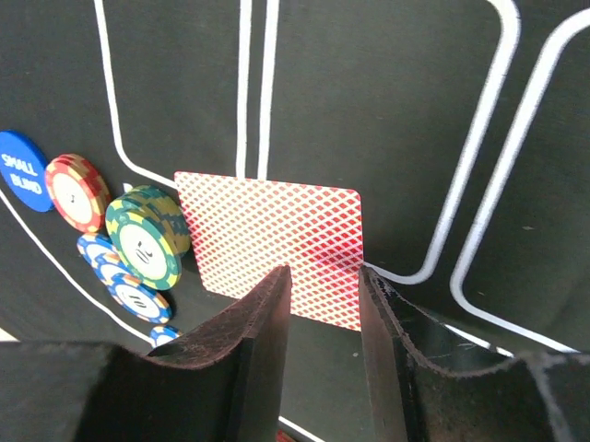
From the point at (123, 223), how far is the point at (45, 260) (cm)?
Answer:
About 14.8 centimetres
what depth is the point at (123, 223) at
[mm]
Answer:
About 182 millimetres
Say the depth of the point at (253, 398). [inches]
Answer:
About 2.8 inches
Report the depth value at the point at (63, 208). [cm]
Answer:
About 22.3 centimetres
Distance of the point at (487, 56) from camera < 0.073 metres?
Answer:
No
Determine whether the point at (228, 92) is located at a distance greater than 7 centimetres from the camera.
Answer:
Yes
